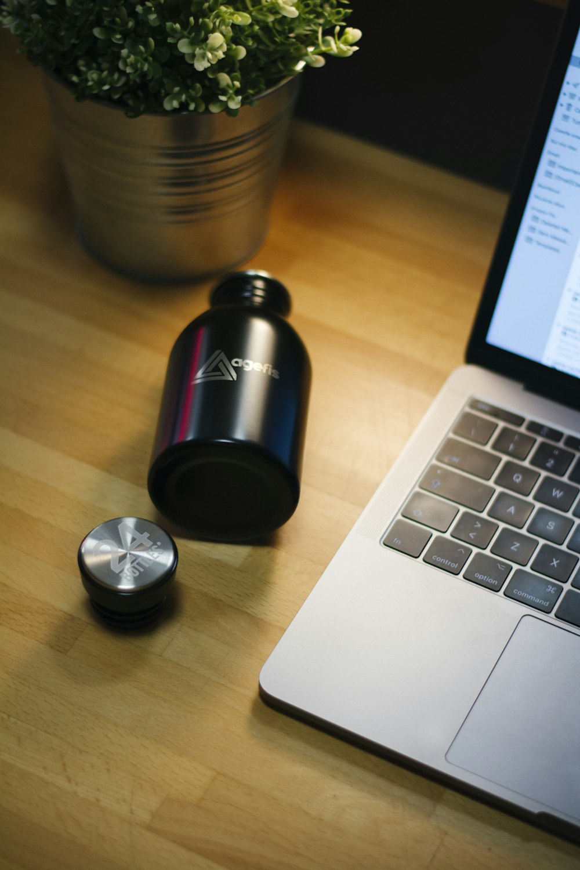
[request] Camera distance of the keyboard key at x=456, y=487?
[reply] approximately 59.9 centimetres
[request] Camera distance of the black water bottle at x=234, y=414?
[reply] approximately 54.8 centimetres
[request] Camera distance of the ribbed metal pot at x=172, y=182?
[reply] approximately 63.6 centimetres
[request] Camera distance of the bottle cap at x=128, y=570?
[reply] approximately 53.4 centimetres
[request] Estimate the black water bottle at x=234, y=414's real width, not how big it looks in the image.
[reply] approximately 6.4 centimetres
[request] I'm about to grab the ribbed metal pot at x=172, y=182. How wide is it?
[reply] approximately 10.5 centimetres
